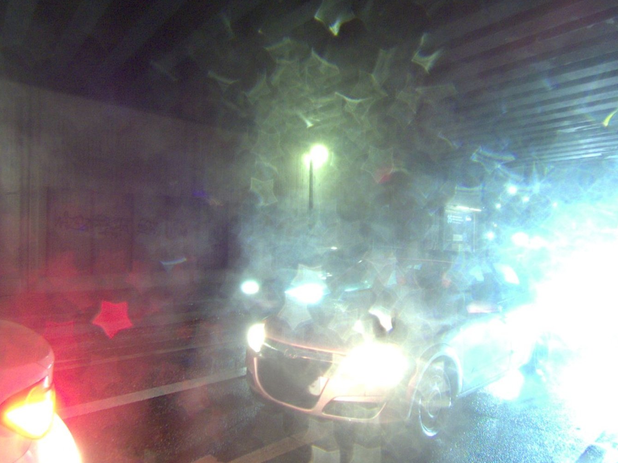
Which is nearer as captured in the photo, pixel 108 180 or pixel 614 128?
pixel 108 180

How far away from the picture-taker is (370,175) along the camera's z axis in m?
19.7

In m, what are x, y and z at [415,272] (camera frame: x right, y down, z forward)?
(1.24, 0.48, 5.58)

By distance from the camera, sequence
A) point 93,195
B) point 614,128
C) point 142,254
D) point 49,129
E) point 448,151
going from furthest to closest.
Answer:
point 448,151, point 614,128, point 142,254, point 93,195, point 49,129

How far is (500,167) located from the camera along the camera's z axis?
2440cm

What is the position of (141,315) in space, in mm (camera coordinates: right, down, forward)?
(-3069, 1479, 8078)

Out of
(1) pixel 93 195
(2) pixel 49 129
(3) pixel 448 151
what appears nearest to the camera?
(2) pixel 49 129

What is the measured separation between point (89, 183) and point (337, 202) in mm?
9731

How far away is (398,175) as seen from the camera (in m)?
21.4

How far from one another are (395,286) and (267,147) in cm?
1041

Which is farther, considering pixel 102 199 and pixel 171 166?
pixel 171 166

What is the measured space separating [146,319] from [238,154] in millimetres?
7480

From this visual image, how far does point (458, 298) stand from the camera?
4.08 meters

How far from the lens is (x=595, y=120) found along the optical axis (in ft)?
50.6

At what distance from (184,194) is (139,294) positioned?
10.8 ft

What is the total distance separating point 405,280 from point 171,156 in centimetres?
886

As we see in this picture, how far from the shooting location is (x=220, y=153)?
537 inches

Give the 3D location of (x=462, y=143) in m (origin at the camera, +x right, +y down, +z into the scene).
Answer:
(5.90, -3.28, 18.68)

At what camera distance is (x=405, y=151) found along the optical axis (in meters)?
19.9

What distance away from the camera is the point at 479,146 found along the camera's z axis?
19.3 m

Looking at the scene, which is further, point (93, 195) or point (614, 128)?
point (614, 128)

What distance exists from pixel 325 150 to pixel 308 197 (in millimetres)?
3899

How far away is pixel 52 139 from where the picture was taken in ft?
32.8
